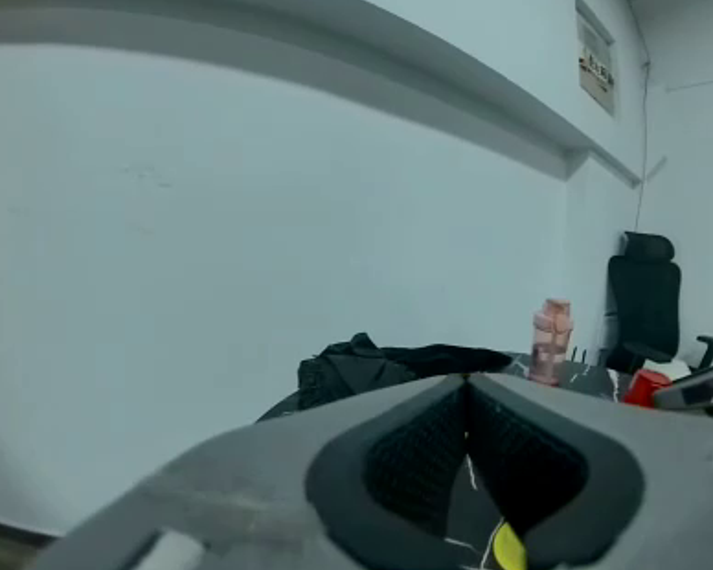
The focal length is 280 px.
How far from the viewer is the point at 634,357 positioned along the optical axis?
0.749 metres

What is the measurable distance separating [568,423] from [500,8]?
3.217 feet

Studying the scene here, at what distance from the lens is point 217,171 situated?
1.846ft

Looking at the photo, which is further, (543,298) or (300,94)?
(543,298)

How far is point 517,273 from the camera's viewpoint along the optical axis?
0.907m

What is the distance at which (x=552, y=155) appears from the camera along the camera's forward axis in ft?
2.816

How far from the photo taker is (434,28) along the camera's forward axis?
0.451 m

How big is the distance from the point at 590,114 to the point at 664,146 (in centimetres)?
83.7

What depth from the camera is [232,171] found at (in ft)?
1.874

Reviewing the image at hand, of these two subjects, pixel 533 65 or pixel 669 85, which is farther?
pixel 669 85

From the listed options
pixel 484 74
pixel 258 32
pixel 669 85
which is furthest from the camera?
pixel 669 85

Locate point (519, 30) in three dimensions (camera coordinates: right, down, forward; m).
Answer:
(0.426, -0.766, 0.509)

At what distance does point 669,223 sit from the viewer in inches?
33.48

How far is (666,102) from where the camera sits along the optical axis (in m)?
0.703

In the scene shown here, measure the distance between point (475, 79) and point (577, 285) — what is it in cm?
94.3

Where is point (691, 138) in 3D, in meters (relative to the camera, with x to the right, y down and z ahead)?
(1.767, -0.754, 0.622)

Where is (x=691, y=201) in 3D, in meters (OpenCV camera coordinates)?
(1.738, -0.378, 0.707)

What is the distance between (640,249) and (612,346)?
562 mm

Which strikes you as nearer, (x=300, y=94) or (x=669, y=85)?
(x=300, y=94)

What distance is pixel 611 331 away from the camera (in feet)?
3.506

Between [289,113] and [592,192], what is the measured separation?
1197mm

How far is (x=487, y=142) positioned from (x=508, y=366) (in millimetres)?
695

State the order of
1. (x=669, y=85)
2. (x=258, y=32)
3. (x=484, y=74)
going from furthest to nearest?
(x=669, y=85)
(x=484, y=74)
(x=258, y=32)
